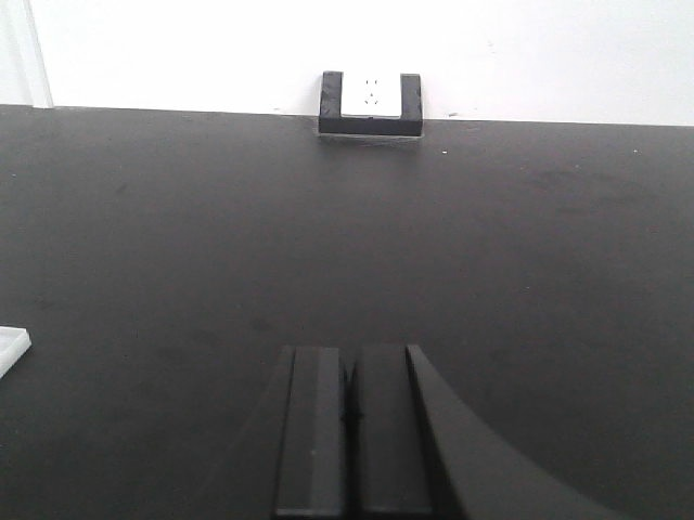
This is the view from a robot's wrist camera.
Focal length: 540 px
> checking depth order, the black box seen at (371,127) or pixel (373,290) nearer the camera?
Pixel (373,290)
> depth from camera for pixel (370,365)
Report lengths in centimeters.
10.6 cm
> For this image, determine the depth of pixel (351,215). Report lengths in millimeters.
540 mm
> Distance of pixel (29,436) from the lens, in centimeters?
29.0 cm
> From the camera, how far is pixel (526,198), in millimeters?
584 mm
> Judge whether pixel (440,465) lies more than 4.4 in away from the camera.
No
